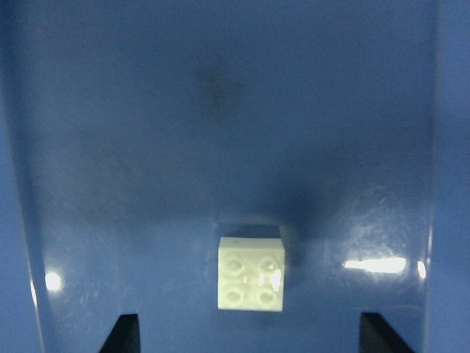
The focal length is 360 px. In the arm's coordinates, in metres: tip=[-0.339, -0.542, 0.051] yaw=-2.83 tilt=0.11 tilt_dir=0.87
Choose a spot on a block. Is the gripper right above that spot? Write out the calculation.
Block: at (250, 264)
Going straight down, the gripper lands at: (251, 288)
Offset right in the image ~ 0.000 m
Offset up in the image ~ 0.013 m
Image right, in the arm's axes = (cos(yaw), sin(yaw)) = (cos(-2.83), sin(-2.83)) = (-0.952, -0.307)
Image up, in the arm's axes = (-sin(yaw), cos(yaw)) = (0.307, -0.952)
Move = offset right * image right + offset up * image up = 0.000 * (-0.952, -0.307) + 0.013 * (0.307, -0.952) = (0.004, -0.012) m
Target = tip + move = (-0.339, -0.542) + (0.004, -0.012) = (-0.335, -0.554) m
Distance to move = sqrt(0.004**2 + (-0.012)**2) = 0.013 m
Lined up (within 0.02 m)? 0.013 < 0.02, so yes
